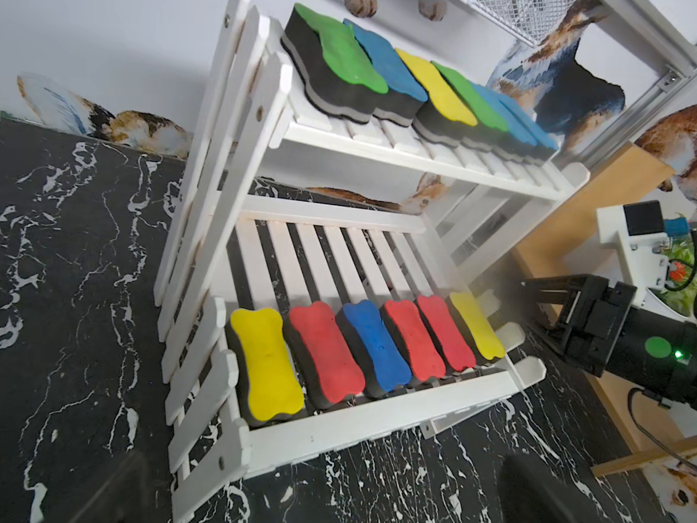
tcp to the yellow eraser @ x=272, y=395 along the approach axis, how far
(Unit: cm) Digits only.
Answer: 10.8
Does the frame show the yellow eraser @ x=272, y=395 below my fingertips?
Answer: no
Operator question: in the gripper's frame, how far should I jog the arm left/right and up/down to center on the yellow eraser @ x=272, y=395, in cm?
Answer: 3.3 to the left / 8.5 down
